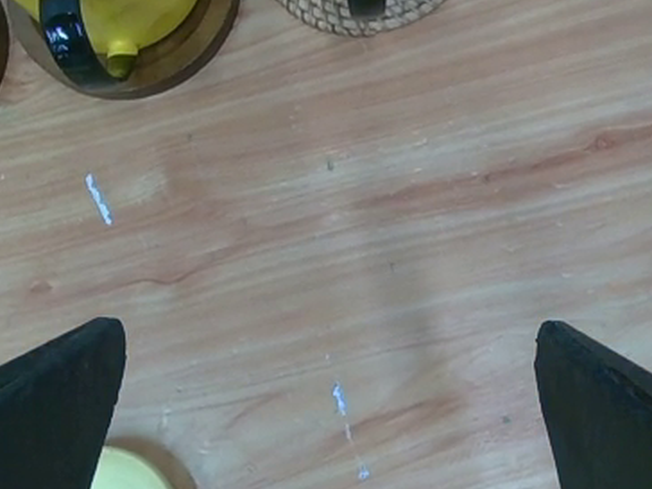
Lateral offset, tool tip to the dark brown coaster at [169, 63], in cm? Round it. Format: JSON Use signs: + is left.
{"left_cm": 8}
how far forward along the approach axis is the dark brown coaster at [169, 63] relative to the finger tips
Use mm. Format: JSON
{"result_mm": 188}
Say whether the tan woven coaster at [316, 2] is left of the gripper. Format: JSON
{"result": true}
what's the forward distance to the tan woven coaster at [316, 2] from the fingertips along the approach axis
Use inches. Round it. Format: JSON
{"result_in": 9}
